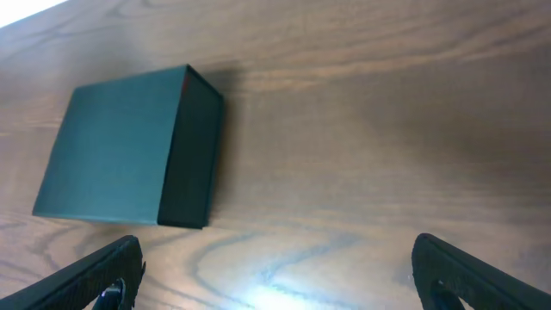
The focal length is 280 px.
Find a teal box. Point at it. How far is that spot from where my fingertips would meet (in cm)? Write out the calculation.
Where the fingertips would meet: pixel (272, 256), depth ≈ 9.5 cm
Teal box: pixel (129, 176), depth ≈ 29.7 cm
Ahead = object depth - fingertip depth = 29.7 - 9.5 = 20.2 cm
Right of the fingertips ≈ -15.3 cm
Down from the fingertips ≈ -1.1 cm
Straight-line distance = sqrt(ahead^2 + right^2 + down^2) = sqrt(20.2^2 + (-15.3)^2 + (-1.1)^2) = 25.4 cm
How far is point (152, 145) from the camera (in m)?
0.297
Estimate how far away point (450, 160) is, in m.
0.264
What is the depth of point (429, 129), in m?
0.279
